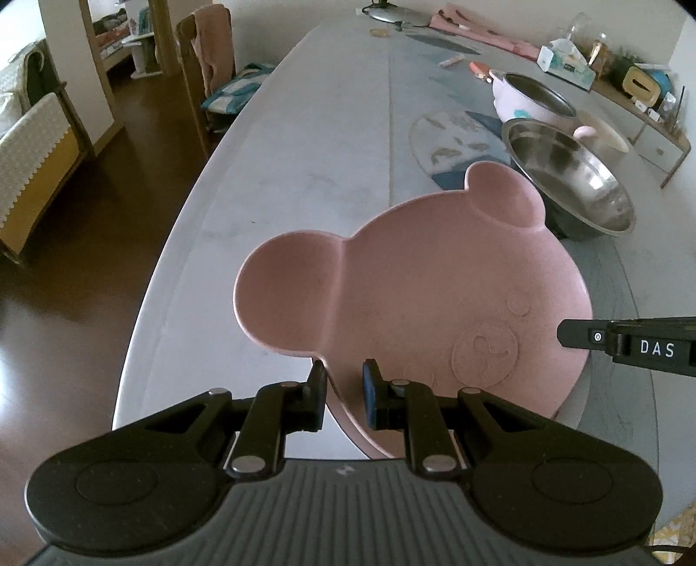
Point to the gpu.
I don't see any gpu in this image.
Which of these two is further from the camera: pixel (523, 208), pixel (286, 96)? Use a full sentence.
In this photo, of pixel (523, 208) and pixel (286, 96), the more distant one is pixel (286, 96).
